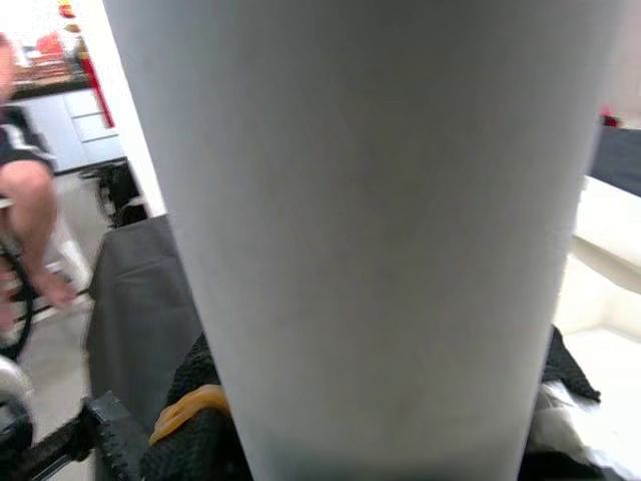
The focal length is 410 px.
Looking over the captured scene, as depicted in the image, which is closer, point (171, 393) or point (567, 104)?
point (567, 104)

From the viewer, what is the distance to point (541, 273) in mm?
48

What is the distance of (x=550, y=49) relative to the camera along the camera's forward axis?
0.119ft

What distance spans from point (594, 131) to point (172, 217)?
5.1cm

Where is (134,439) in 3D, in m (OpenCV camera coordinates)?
(-0.062, 0.068, 0.135)

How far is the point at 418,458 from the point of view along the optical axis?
0.058m

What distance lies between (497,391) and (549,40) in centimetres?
4.3

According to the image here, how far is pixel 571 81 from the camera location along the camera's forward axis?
39 millimetres

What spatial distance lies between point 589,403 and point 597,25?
5.4cm

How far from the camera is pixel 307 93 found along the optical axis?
3.8cm

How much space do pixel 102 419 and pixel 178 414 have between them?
0.333ft

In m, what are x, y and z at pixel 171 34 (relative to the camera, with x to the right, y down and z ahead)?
(-0.014, -0.020, 0.039)

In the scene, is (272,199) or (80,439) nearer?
(272,199)

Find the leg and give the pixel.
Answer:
(33, 213)

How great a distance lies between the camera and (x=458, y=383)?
52 mm

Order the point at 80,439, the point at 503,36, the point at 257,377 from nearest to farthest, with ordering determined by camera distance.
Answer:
1. the point at 503,36
2. the point at 257,377
3. the point at 80,439

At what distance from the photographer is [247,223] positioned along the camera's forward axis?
45mm

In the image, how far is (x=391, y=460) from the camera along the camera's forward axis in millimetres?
59
